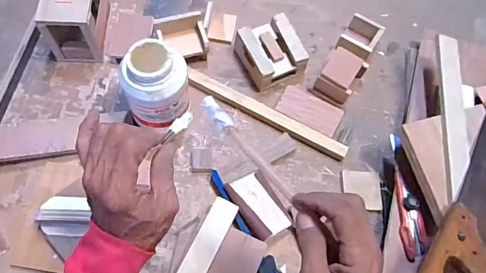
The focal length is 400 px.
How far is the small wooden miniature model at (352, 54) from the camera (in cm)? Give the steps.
Edges: (371, 20), (327, 99)
True span ≈ 16.1 cm
Apparent span = √((371 − 327)² + (99 − 20)²) = 90 px
Distance from the camera = focal length × true span ÷ apparent span = 400 × 16.1 ÷ 90 = 71.6 cm
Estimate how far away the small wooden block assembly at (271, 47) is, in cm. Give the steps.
Edges: (242, 26), (272, 84)
True span ≈ 11.6 cm
Apparent span = √((272 − 242)² + (84 − 26)²) = 65 px
Distance from the camera = focal length × true span ÷ apparent span = 400 × 11.6 ÷ 65 = 71.4 cm
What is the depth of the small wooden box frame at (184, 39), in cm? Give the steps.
Edges: (154, 35), (206, 35)
True span ≈ 9.3 cm
Apparent span = 206 − 154 = 52 px
Distance from the camera = focal length × true span ÷ apparent span = 400 × 9.3 ÷ 52 = 71.5 cm
